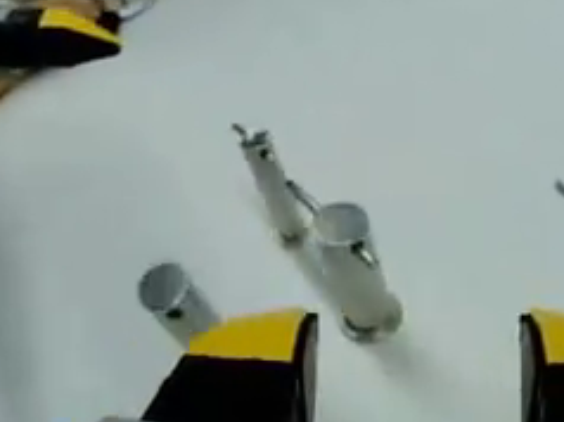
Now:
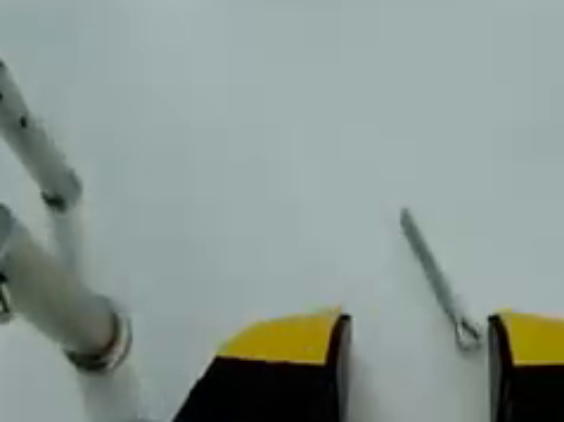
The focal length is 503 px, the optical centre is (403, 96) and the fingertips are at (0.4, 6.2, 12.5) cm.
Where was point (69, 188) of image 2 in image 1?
[303, 229]
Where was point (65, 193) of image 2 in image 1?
[300, 232]
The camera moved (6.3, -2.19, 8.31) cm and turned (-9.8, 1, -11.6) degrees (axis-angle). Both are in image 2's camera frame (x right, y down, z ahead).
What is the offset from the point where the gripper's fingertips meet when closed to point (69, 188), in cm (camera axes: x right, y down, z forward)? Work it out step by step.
Same point in image 1: (303, 229)
Lens distortion: too large to triangulate
Estimated depth ~ 15.3 cm
Right of the camera ~ -12.3 cm
Down from the camera ~ 3.4 cm
From the fingertips = (right, down, depth) - fingertips = (-12.3, 3.4, 15.3) - (0.4, 6.2, 12.5) = (-12.7, -2.8, 2.8) cm
Between the fingers? no
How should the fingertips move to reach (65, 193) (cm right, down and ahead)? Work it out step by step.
Same point in image 1: (300, 232)
Lens distortion: too large to triangulate
Estimated depth ~ 15.1 cm
Right of the camera ~ -12.4 cm
Down from the camera ~ 3.5 cm
From the fingertips = (right, down, depth) - fingertips = (-12.4, 3.5, 15.1) - (0.4, 6.2, 12.5) = (-12.8, -2.7, 2.6) cm
Between the fingers? no
